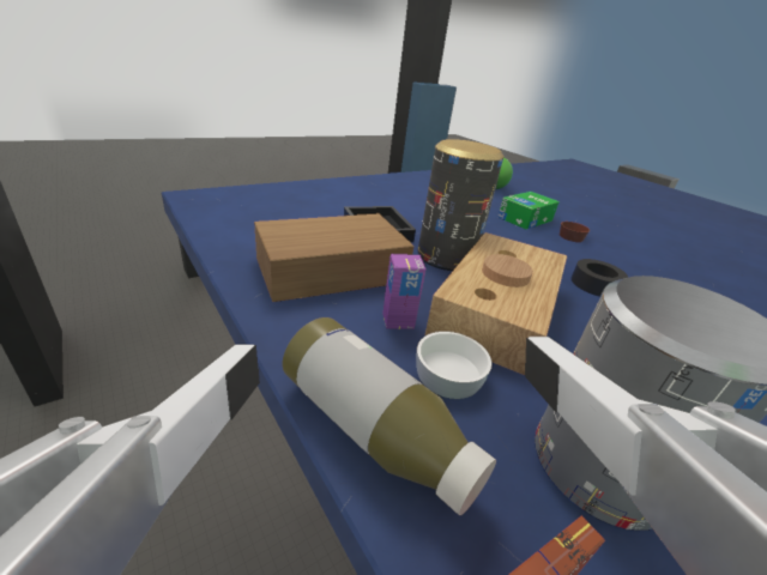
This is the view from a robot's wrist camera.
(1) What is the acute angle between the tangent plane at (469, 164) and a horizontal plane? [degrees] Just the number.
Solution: 89
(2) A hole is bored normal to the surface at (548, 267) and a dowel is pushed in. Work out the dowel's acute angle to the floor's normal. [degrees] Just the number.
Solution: 0
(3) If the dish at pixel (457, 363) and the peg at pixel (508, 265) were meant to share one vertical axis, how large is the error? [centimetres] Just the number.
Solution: 10.3
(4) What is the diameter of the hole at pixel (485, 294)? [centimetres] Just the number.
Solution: 1.8
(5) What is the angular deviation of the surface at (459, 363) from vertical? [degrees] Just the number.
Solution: 89
